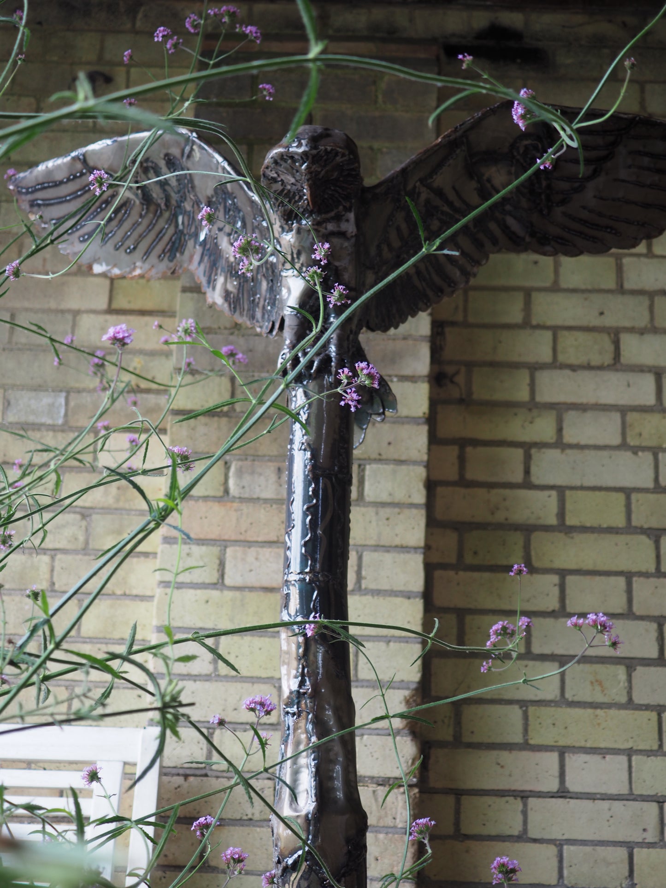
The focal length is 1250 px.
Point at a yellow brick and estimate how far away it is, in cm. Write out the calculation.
Location: (592, 729)
Opposite edges: (529, 726), (657, 732)
Span in the image = √((657 − 529)² + (732 − 726)²) = 128 px
Actual span ≈ 21.3 cm
Distance from the camera = focal length × actual span / span in the image = 1250 × 21.3 / 128 = 208.0 cm
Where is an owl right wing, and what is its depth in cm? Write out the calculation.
Location: (158, 218)
Opposite edges: (27, 170), (280, 271)
Span in the image = √((280 − 27)² + (271 − 170)²) = 272 px
Actual span ≈ 41.0 cm
Distance from the camera = focal length × actual span / span in the image = 1250 × 41.0 / 272 = 188.4 cm
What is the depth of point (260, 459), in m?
2.12
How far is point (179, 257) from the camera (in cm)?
194.0
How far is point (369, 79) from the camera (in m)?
2.24
